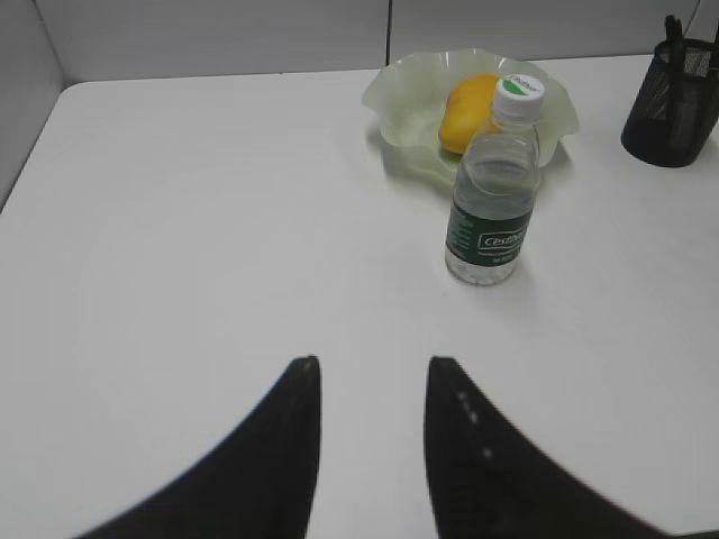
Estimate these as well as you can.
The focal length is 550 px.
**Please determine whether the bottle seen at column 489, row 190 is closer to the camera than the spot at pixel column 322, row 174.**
yes

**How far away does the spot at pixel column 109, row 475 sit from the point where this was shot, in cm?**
35.1 cm

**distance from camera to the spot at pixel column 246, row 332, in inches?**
16.8 in

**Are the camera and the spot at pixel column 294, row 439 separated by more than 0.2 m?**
no

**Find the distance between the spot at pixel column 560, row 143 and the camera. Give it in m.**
0.601 m

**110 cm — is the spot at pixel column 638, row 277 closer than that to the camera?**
yes

